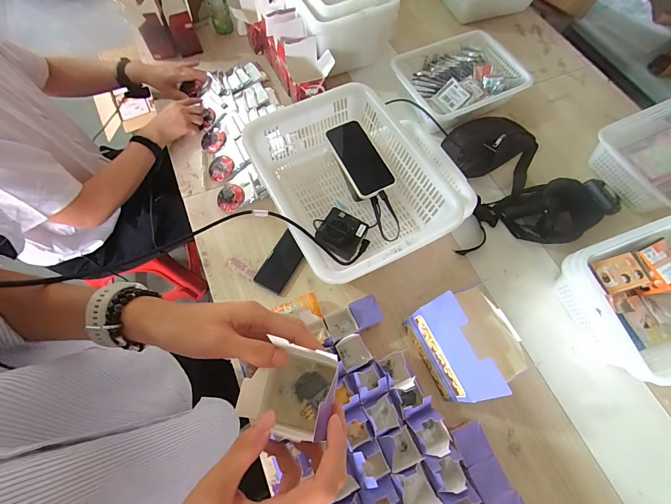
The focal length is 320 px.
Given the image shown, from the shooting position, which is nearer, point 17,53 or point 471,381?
point 471,381

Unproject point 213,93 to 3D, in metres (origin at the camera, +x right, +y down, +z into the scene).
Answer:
(-0.365, -0.476, 0.954)

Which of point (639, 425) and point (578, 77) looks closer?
point (639, 425)

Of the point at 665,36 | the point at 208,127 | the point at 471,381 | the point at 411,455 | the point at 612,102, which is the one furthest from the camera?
the point at 665,36

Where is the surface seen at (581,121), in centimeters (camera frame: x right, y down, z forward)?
(78.0, -41.5, 101.1)

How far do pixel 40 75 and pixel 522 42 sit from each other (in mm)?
1556

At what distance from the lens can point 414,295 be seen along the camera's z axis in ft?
2.482

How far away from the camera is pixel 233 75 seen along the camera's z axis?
1.014 metres

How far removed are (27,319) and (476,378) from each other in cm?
59.5

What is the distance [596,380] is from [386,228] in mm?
579

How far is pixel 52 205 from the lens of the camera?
0.661 m

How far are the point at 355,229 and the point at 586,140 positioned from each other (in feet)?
2.897

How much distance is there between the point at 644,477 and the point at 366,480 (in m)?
0.566

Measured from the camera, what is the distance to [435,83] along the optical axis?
3.103ft

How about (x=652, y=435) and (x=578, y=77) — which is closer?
(x=652, y=435)

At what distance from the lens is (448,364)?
1.941ft

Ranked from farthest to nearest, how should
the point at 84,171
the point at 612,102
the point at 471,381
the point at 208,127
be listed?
the point at 612,102
the point at 208,127
the point at 84,171
the point at 471,381

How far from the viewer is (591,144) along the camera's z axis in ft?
3.138

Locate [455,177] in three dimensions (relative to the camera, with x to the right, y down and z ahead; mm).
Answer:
(260, -162, 692)

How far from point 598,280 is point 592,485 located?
0.398m

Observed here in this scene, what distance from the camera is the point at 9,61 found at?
2.480 ft

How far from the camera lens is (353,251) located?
22.68 inches

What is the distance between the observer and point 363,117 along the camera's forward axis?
662 mm
